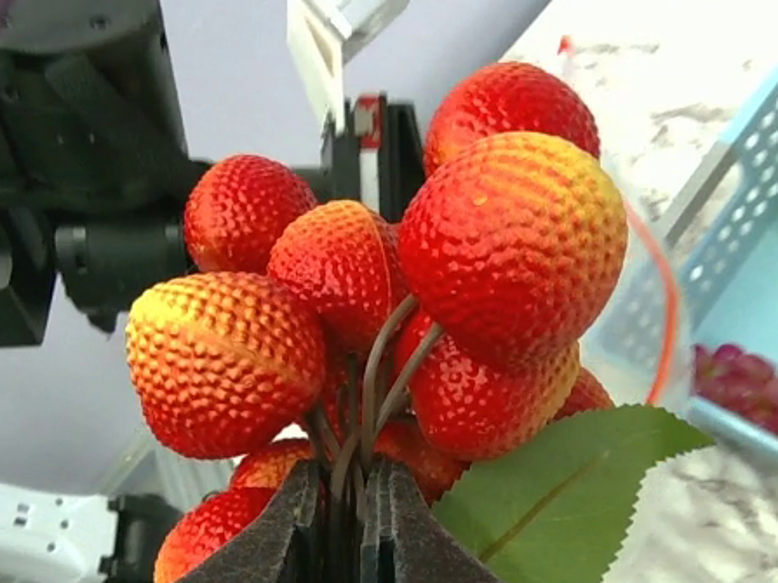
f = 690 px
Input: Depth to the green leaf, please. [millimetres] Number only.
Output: 145
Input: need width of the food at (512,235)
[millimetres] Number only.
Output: 36
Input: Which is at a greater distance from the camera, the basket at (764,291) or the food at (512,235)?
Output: basket
